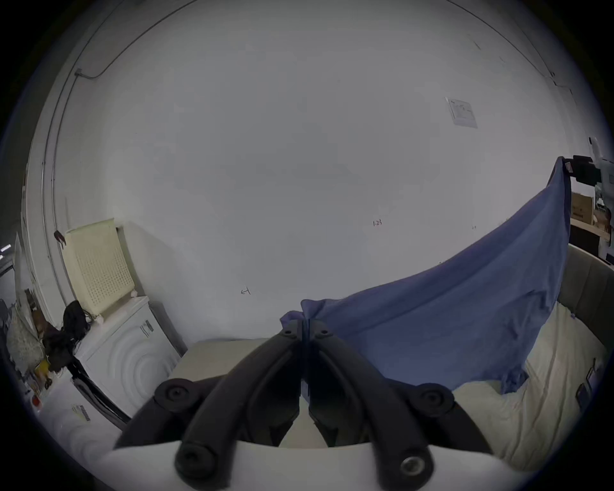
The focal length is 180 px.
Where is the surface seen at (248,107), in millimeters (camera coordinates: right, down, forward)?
(-247, -584, 593)

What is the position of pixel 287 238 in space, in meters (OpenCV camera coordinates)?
(-0.081, -0.032, 0.742)

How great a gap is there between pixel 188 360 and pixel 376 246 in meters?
1.082

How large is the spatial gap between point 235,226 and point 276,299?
381 millimetres

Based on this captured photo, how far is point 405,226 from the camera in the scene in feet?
2.362

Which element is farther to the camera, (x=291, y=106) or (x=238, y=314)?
(x=238, y=314)

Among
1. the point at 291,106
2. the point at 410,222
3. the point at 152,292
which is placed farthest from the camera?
the point at 152,292

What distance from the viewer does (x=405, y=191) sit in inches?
26.74

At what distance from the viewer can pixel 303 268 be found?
0.775m

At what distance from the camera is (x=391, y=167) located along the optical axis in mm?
655

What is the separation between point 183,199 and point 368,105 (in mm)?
920

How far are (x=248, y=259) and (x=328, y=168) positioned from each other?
1.662 feet

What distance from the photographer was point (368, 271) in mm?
774

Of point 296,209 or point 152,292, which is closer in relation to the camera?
point 296,209

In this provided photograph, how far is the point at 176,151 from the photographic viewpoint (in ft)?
2.093

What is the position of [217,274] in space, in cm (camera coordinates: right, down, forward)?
(-43.2, 13.7, 79.5)

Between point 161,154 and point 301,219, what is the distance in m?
0.793

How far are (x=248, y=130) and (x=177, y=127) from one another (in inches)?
15.77

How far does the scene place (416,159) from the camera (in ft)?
2.098

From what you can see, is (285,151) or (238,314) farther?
(238,314)

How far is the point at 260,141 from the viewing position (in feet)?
2.092

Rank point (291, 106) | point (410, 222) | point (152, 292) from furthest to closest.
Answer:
point (152, 292)
point (410, 222)
point (291, 106)

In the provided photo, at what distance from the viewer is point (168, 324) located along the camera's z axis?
0.904m
